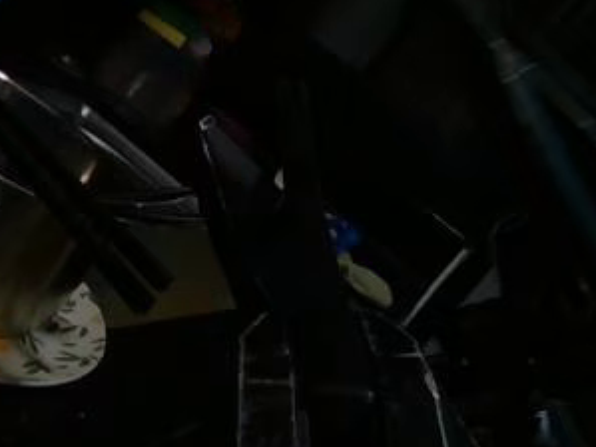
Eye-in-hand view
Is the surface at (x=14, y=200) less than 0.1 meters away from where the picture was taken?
Nope
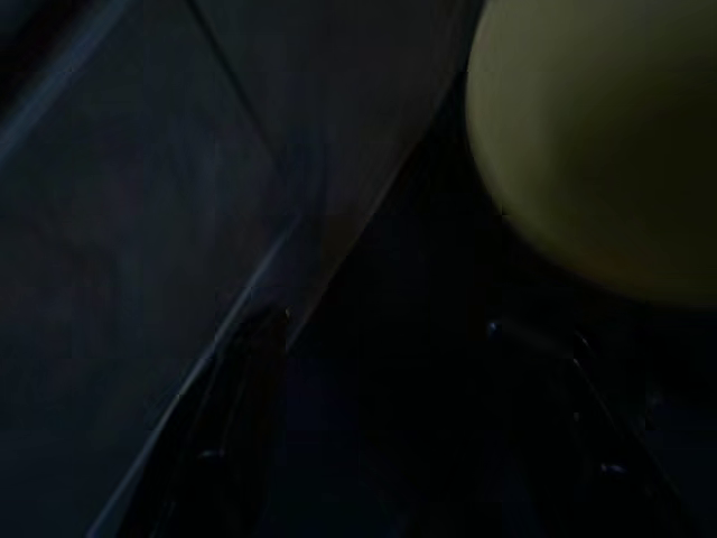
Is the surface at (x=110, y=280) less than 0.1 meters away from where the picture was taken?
Nope
